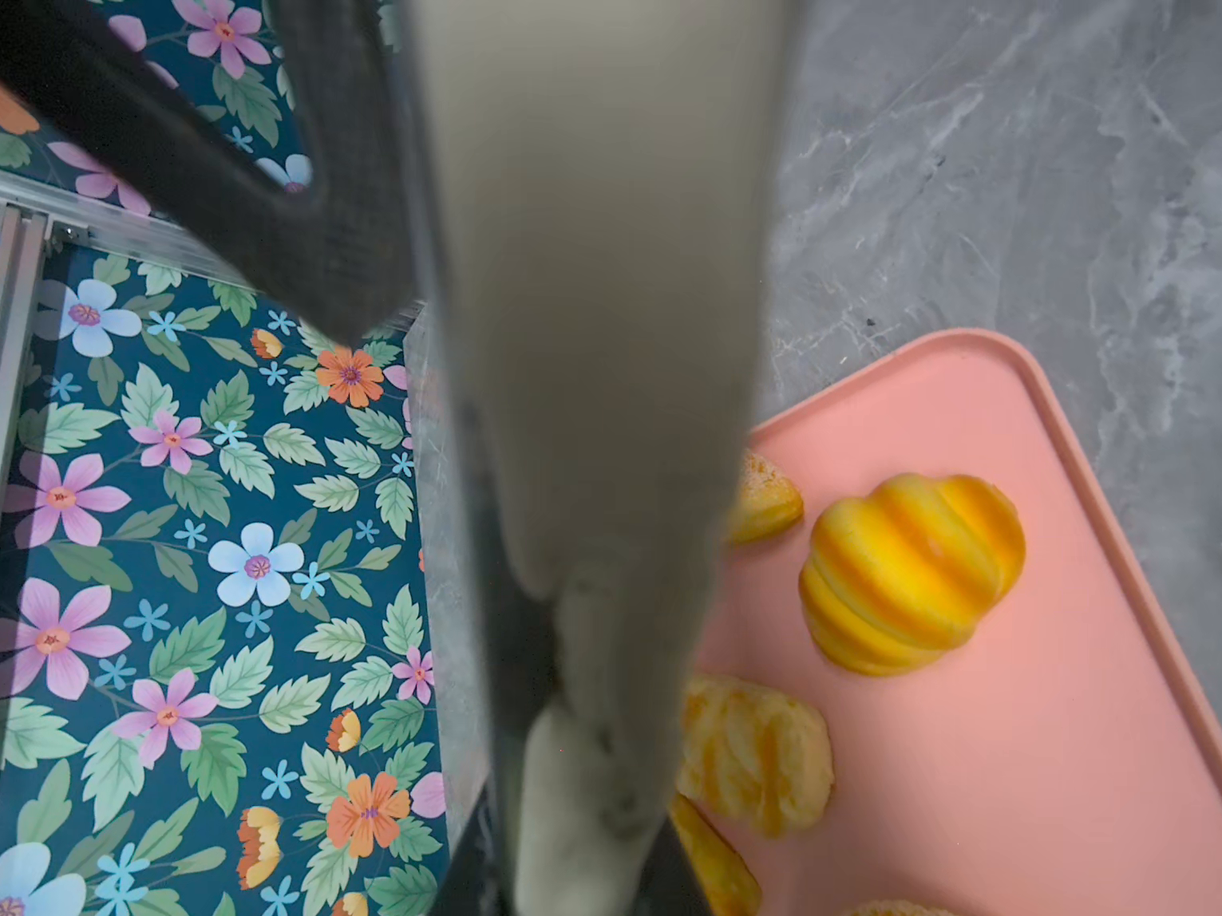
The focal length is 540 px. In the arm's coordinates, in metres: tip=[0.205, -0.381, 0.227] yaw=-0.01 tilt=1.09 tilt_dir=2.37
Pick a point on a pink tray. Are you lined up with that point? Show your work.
Pink tray: at (1042, 799)
Going straight down, the gripper lands at: (983, 678)
Offset right in the picture ~ 0.013 m
Offset up in the picture ~ -0.039 m
Picture right, in the arm's axes = (cos(yaw), sin(yaw)) = (cos(-0.01), sin(-0.01)) = (1.000, -0.010)
Picture up, in the arm's axes = (-sin(yaw), cos(yaw)) = (0.010, 1.000)
Move = offset right * picture right + offset up * picture up = 0.013 * (1.000, -0.010) + (-0.039) * (0.010, 1.000) = (0.013, -0.039) m
New position = tip + move = (0.205, -0.381) + (0.013, -0.039) = (0.218, -0.420) m
Length of the move = sqrt(0.013**2 + (-0.039)**2) = 0.041 m
Lined up (within 0.02 m)? 0.041 >= 0.02, so no
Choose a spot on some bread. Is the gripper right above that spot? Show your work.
Bread: at (755, 772)
Going straight down, the gripper lands at: (983, 678)
Offset right in the picture ~ -0.081 m
Offset up in the picture ~ -0.044 m
Picture right, in the arm's axes = (cos(yaw), sin(yaw)) = (cos(-0.01), sin(-0.01)) = (1.000, -0.010)
Picture up, in the arm's axes = (-sin(yaw), cos(yaw)) = (0.010, 1.000)
Move = offset right * picture right + offset up * picture up = -0.081 * (1.000, -0.010) + (-0.044) * (0.010, 1.000) = (-0.081, -0.043) m
New position = tip + move = (0.205, -0.381) + (-0.081, -0.043) = (0.124, -0.424) m
Length of the move = sqrt((-0.081)**2 + (-0.043)**2) = 0.092 m
Lined up (within 0.02 m)? 0.092 >= 0.02, so no
